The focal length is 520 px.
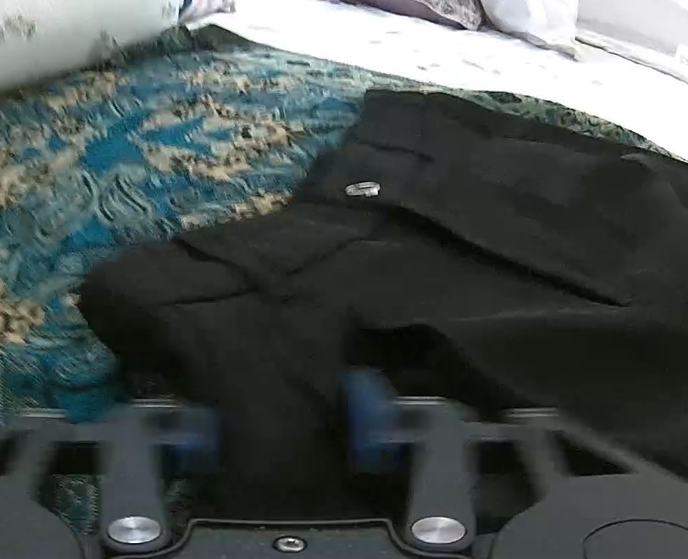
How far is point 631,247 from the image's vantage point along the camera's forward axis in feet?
0.80

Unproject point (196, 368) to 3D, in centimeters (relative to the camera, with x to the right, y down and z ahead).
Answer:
(-4.1, 2.6, 14.2)

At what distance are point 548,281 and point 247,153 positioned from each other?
0.648 ft

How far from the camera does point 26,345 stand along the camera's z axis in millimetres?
171

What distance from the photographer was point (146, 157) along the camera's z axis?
0.985 ft

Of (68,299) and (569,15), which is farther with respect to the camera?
(569,15)

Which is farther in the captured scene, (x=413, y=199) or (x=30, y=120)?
(x=30, y=120)

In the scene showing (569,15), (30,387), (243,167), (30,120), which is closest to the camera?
(30,387)

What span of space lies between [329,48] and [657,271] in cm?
47.7

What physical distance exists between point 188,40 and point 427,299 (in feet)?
1.55

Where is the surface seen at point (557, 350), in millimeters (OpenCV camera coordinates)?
(74, 25, 167)

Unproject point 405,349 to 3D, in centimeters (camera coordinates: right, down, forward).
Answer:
(2.0, 2.3, 16.8)

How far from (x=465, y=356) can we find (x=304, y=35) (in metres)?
0.59

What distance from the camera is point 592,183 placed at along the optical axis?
29.0cm

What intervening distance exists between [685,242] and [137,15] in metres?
0.54

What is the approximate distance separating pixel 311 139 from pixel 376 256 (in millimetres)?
157

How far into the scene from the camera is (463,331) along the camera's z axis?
0.548ft

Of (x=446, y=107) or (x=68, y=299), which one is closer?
(x=68, y=299)

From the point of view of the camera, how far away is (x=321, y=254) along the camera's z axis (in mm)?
201

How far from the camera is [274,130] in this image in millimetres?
347

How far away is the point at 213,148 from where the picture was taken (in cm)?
31.9

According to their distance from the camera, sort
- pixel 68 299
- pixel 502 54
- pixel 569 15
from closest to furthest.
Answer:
pixel 68 299, pixel 502 54, pixel 569 15

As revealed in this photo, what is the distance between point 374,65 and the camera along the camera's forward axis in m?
0.53
